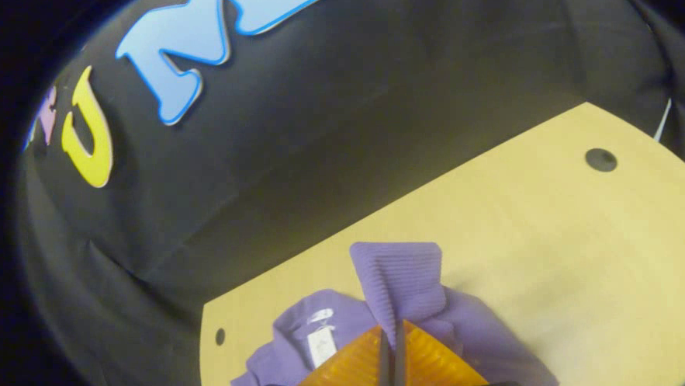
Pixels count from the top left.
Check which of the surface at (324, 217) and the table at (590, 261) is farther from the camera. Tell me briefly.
That's the surface at (324, 217).
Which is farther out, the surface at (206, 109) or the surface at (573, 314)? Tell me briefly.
The surface at (206, 109) sits farther back.
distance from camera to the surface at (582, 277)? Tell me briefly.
The depth is 6.6 inches.
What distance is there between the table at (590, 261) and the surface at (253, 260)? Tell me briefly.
Somewhere around 25.3 inches.
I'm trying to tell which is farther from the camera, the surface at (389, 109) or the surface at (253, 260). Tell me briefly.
It would be the surface at (253, 260).
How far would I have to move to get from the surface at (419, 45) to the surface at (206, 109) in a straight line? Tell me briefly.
About 13.2 inches, straight-line.
